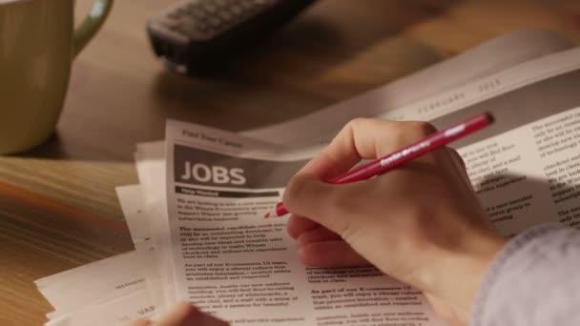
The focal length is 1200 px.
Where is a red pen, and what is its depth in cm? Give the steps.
Pixel: (405, 154)
Opposite edges: (264, 215), (491, 116)
Apparent size = sqrt((491 - 264)^2 + (215 - 116)^2) = 248 px
Physical size: about 13.5 cm
Depth = focal length * physical size / apparent size = 1200 * 13.5 / 248 = 65.3 cm
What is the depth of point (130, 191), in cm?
77.6
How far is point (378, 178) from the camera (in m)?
0.662
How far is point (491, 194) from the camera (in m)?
0.734
